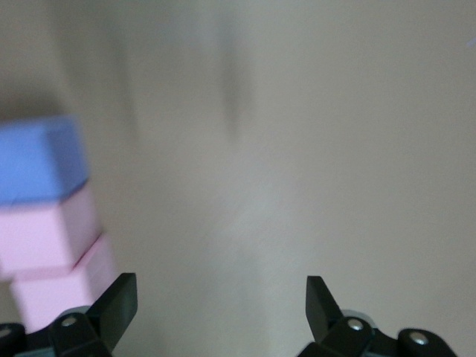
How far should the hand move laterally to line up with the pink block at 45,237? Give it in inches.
The lateral move that lines the hand up with the pink block at 45,237 is 6.1 in to the left.

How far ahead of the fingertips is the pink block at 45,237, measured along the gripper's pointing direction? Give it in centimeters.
The approach-axis offset between the TCP and the pink block at 45,237 is 7.9 cm.

